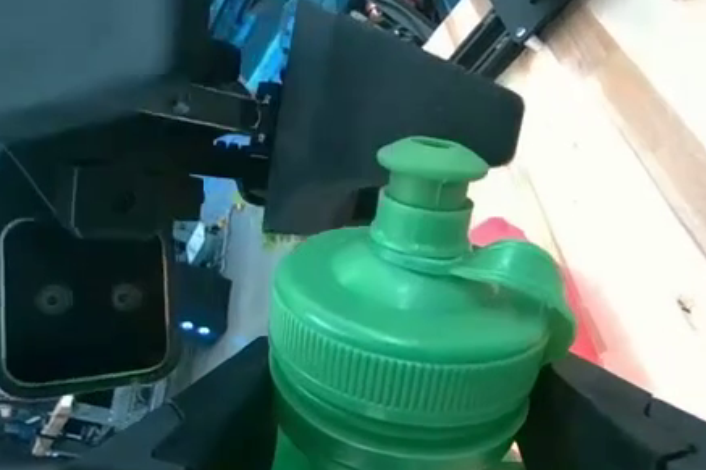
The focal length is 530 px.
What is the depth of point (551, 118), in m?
0.450
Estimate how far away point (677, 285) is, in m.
0.310
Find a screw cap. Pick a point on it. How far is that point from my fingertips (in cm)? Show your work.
Where the fingertips would meet: at (397, 358), depth ≈ 11.0 cm
Screw cap: at (414, 330), depth ≈ 7.2 cm
Ahead = object depth − fingertip depth = 7.2 − 11.0 = -3.8 cm
Right of the fingertips ≈ -0.1 cm
Down from the fingertips ≈ -1.0 cm
Total distance = √(ahead² + right² + down²) = √((-3.8)² + (-0.1)² + (-1.0)²) = 3.9 cm
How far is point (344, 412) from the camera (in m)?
0.076
